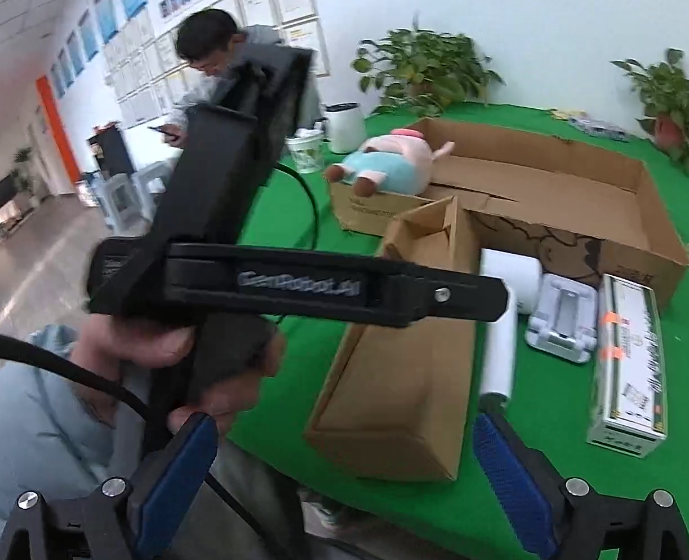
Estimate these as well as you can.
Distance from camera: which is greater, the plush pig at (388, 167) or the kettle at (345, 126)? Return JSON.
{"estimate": "kettle"}
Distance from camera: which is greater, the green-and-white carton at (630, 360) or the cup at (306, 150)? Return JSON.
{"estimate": "cup"}
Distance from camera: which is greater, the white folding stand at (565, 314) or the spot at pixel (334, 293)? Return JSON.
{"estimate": "white folding stand at (565, 314)"}
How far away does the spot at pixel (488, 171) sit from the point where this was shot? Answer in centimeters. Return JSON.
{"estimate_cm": 55.5}
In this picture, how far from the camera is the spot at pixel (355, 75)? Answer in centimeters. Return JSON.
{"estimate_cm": 131.9}
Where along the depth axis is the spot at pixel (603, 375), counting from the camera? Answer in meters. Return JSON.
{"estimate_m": 0.210}
